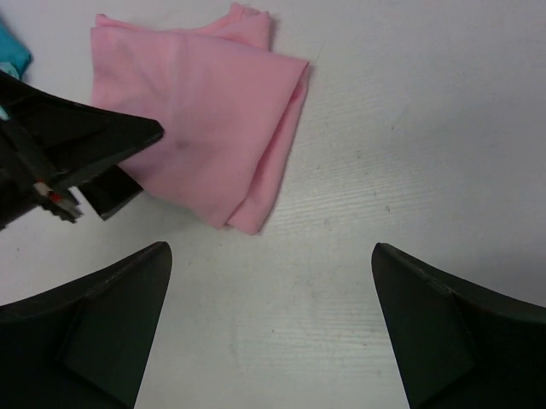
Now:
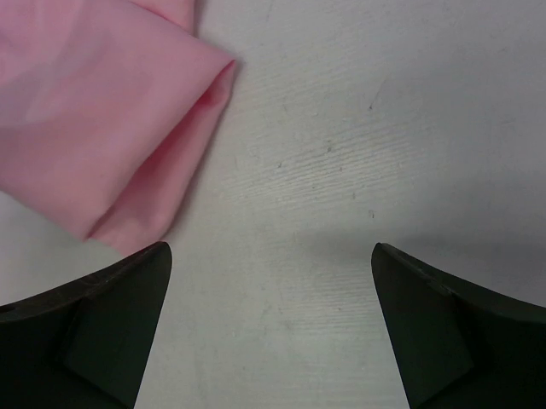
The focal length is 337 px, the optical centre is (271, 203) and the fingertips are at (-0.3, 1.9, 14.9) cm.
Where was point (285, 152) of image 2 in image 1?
[323, 158]
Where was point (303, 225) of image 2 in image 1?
[333, 214]
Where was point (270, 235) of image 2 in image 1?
[306, 222]
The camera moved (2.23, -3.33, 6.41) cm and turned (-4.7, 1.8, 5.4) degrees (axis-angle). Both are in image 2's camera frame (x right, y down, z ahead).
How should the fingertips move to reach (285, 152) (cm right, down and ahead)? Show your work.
In image 1: (323, 158)
Lens distortion: small
Without the rotation = (323, 158) rotated by (4.7, -1.8, -5.4) degrees = (307, 125)
Shift in y = 125 - 152 = -27 px
Pixels from centre = 125 - 203 = -78 px
Depth = (focal length * move down - pixels from centre * move ahead) / shift = (337 * (-3.33) - (-78) * 6.41) / (-27) = (-1122.21 - (-499.98)) / (-27) = -622.23 / (-27) = 23.0 cm
Right of the camera = (x - centre x) * depth / focal length = (285 - 271) * 23.0 / 337 = 1.0 cm
Down from the camera = (y - centre y) * depth / focal length = (152 - 203) * 23.0 / 337 = -3.5 cm
From the fingertips = (right, down, depth) - fingertips = (1.0, -3.5, 23.0) - (-0.3, 1.9, 14.9) = (1.3, -5.4, 8.1) cm
Is that point where the fingertips would close? no
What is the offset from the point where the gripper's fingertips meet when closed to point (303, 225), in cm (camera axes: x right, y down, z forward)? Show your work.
In image 1: (333, 214)
Lens distortion: small
Without the rotation = (333, 214) rotated by (4.7, -1.8, -5.4) degrees = (322, 181)
Shift in y = 181 - 225 = -44 px
Pixels from centre = 181 - 203 = -22 px
Depth = (focal length * move down - pixels from centre * move ahead) / shift = (337 * (-3.33) - (-22) * 6.41) / (-44) = (-1122.21 - (-141.02)) / (-44) = -981.19 / (-44) = 22.3 cm
Right of the camera = (x - centre x) * depth / focal length = (303 - 271) * 22.3 / 337 = 2.1 cm
Down from the camera = (y - centre y) * depth / focal length = (225 - 203) * 22.3 / 337 = 1.5 cm
From the fingertips = (right, down, depth) - fingertips = (2.1, 1.5, 22.3) - (-0.3, 1.9, 14.9) = (2.4, -0.4, 7.4) cm
Is that point where the fingertips would close? no
